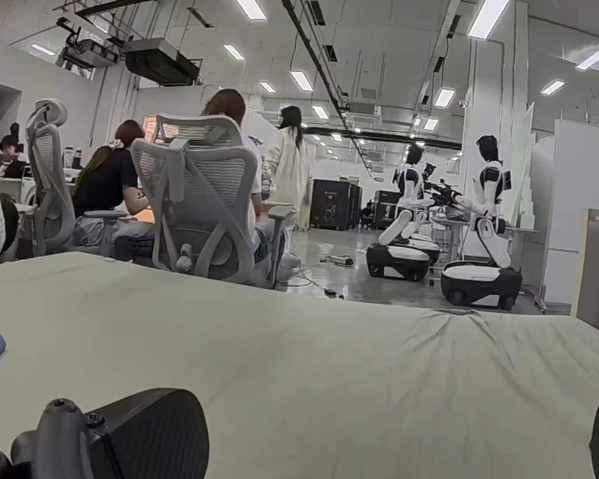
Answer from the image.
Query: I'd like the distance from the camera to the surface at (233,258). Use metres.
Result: The surface at (233,258) sits about 1.37 m away.
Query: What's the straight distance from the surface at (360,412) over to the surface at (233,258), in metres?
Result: ~0.98 m
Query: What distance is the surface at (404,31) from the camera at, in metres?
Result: Estimated at 5.78 m.
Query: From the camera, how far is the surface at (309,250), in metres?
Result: Close to 5.10 m.
